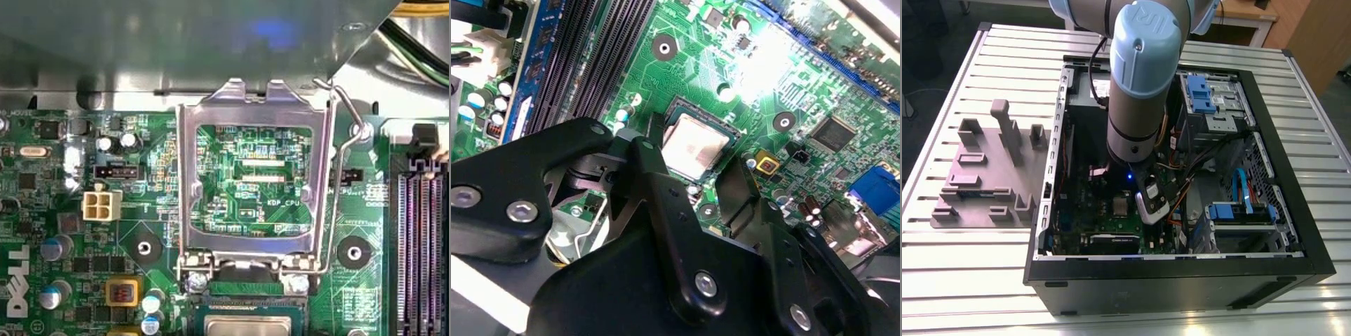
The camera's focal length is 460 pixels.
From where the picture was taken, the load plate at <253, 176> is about 16.5 centimetres away.
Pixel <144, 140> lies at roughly 16.6 centimetres from the camera.
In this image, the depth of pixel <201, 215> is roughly 16.5 centimetres.
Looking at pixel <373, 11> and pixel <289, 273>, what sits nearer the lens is pixel <373, 11>.
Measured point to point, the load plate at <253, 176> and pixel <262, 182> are 0.4 centimetres apart.
